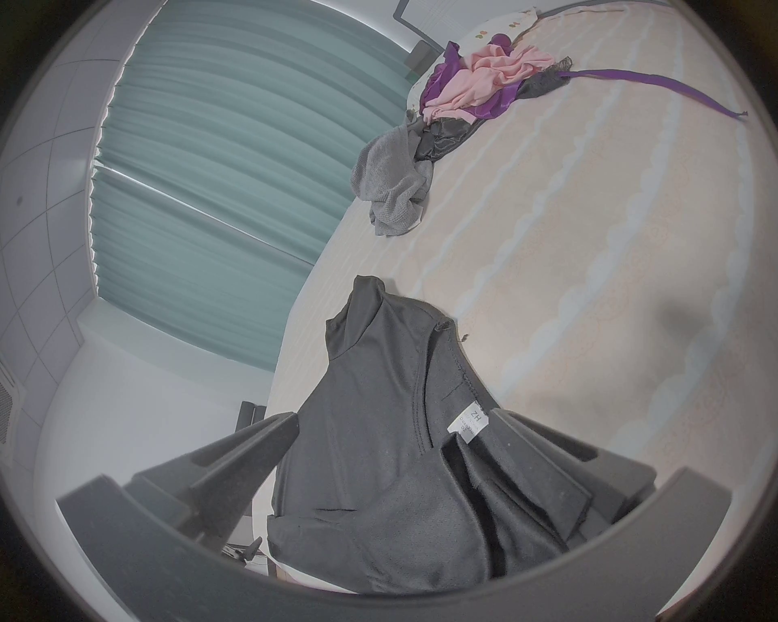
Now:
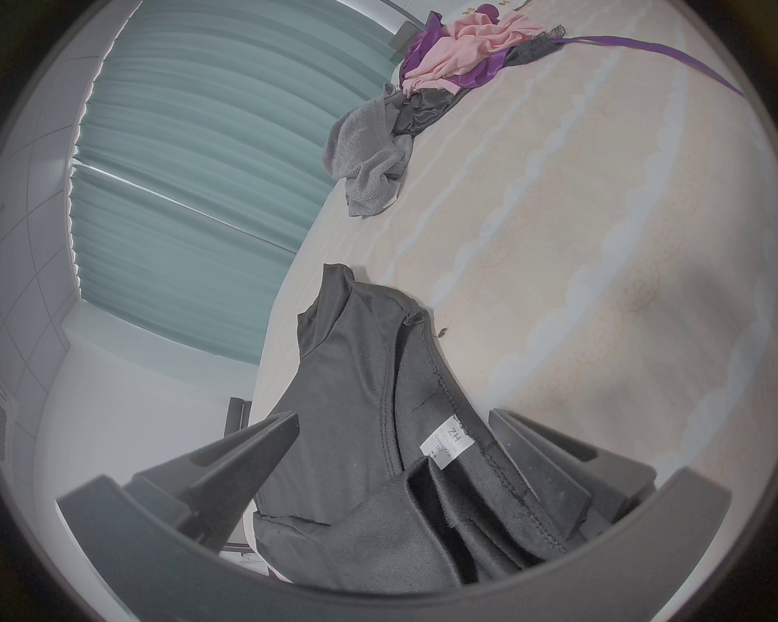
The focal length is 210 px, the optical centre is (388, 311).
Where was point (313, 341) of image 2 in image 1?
[343, 344]
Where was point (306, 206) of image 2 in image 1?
[323, 218]
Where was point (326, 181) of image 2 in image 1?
[343, 194]
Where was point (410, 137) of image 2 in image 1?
[430, 163]
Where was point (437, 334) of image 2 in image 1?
[460, 339]
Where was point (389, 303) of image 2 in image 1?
[420, 313]
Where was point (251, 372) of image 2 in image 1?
[265, 377]
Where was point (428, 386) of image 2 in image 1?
[453, 380]
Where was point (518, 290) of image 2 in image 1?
[523, 305]
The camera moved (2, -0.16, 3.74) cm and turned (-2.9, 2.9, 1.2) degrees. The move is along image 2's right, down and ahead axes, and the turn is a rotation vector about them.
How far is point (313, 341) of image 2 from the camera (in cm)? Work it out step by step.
Same point in image 1: (343, 344)
Lens distortion: small
Corrected for the turn = (343, 344) rotated by (2.9, -2.9, -1.2) degrees = (333, 335)
Parallax in x = 333 - 313 = 20 px
Pixels from centre = 333 - 388 = -55 px
Depth = (focal length * move right - pixels from centre * move ahead) / parallax = (210 * 2 - (-55) * 3.74) / 20 = (420 - (-205.7)) / 20 = 625.7 / 20 = 31.3 cm
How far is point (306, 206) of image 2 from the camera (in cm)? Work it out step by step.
Same point in image 1: (323, 218)
Lens distortion: too large to triangulate
Estimated depth ≈ 137.4 cm
